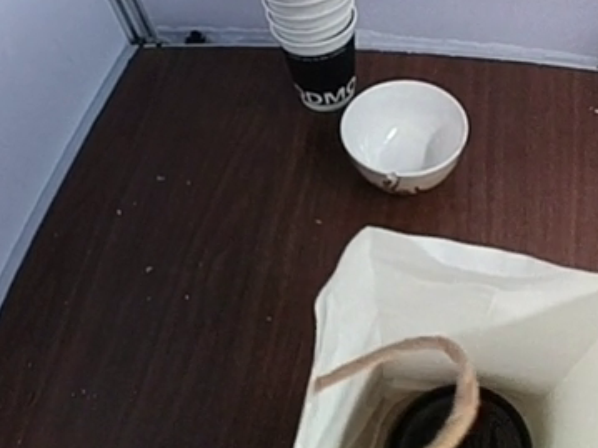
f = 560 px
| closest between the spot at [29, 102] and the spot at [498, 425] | the spot at [498, 425] |
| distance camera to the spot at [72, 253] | 0.57 m |
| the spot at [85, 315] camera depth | 0.52 m |
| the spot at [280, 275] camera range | 0.51 m |
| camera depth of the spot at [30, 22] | 0.57 m |
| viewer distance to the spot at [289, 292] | 0.50 m |
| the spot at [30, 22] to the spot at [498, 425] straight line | 0.62 m |
